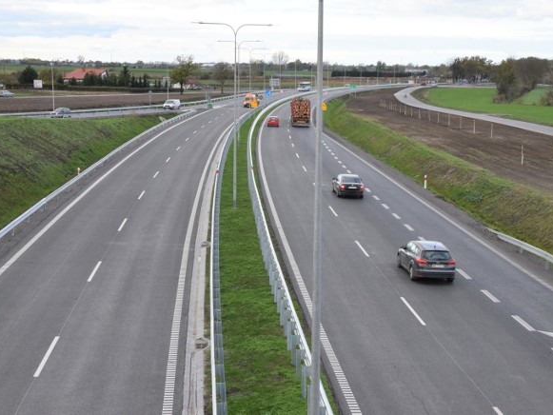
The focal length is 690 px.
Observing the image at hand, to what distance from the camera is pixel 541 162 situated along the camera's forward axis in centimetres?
5187

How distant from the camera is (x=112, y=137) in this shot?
206 feet

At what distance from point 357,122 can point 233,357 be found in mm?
64380

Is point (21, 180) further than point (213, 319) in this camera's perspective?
Yes

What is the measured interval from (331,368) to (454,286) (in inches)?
344

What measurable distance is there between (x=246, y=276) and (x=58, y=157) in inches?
1121

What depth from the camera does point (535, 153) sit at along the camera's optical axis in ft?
185

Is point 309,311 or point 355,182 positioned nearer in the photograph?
point 309,311

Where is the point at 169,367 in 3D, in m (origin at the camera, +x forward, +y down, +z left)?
(17.42, 4.01, 2.67)

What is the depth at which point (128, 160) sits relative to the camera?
52383 millimetres

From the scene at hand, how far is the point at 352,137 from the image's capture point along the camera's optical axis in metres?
72.4

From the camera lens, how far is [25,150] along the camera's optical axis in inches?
1824

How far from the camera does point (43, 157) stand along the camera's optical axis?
47.0 metres

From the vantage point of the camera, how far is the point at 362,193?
39976mm

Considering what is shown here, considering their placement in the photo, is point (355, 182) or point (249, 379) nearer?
point (249, 379)

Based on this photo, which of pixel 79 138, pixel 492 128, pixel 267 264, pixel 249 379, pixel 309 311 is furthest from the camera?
pixel 492 128

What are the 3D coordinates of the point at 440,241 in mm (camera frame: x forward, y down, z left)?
(30247, 1475, -7145)

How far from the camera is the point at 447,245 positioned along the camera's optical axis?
1169 inches

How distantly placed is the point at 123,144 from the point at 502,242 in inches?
1512

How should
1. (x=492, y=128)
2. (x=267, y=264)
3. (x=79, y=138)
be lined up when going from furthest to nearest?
(x=492, y=128)
(x=79, y=138)
(x=267, y=264)

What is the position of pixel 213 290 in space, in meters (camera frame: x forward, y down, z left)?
(20.90, 2.50, 1.89)

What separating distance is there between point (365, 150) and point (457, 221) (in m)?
28.4

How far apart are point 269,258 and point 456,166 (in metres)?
25.2
